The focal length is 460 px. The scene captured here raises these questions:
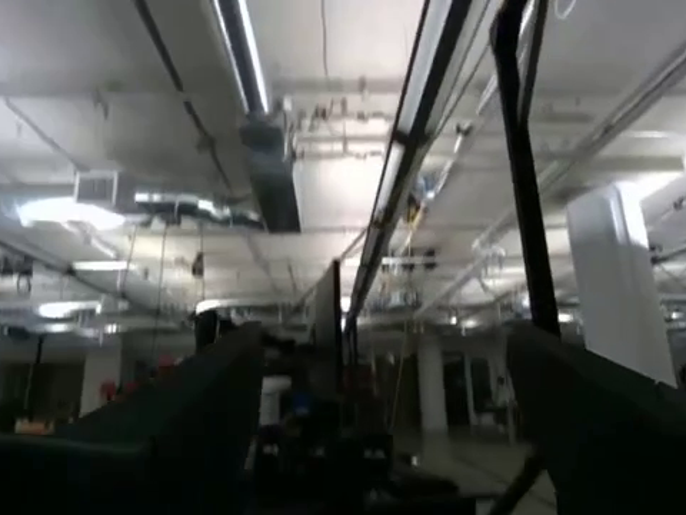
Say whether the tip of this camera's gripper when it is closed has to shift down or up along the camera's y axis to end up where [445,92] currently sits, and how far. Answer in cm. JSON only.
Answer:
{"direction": "up", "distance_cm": 71.0}

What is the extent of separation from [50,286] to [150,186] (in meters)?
2.091

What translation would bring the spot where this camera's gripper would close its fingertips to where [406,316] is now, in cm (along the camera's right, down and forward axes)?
(64.2, 59.3, 465.9)

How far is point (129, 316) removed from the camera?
513.3 cm

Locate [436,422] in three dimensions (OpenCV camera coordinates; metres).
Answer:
(0.850, 1.505, 4.186)

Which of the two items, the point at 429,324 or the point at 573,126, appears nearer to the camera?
the point at 573,126

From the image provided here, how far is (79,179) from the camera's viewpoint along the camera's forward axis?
3754 mm

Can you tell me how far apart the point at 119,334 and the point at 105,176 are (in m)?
1.986

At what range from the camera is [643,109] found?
2.918m

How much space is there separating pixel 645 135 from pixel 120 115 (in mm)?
3764

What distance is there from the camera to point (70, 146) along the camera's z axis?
11.544 ft

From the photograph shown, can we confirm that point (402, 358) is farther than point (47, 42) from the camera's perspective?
Yes

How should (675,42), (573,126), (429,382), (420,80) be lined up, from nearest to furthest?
(420,80), (675,42), (573,126), (429,382)

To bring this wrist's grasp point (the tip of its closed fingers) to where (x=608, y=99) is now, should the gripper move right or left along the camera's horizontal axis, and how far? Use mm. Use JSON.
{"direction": "right", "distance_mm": 1717}

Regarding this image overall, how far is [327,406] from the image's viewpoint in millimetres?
675

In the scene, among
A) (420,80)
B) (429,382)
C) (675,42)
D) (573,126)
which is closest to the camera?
(420,80)

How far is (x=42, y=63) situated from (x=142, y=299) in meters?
3.007

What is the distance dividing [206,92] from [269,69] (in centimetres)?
49.8

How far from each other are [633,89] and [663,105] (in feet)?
1.373

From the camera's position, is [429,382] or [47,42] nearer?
[47,42]

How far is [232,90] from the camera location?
3.016m

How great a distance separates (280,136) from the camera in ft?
10.341

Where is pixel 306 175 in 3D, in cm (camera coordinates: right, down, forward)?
(-30.2, -67.4, 382.2)

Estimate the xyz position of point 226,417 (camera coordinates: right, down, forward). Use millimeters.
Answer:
(-20, 27, 79)

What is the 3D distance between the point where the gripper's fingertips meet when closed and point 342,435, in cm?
54.5

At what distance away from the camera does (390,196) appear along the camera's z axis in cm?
292.9

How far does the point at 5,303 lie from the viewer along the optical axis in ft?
16.010
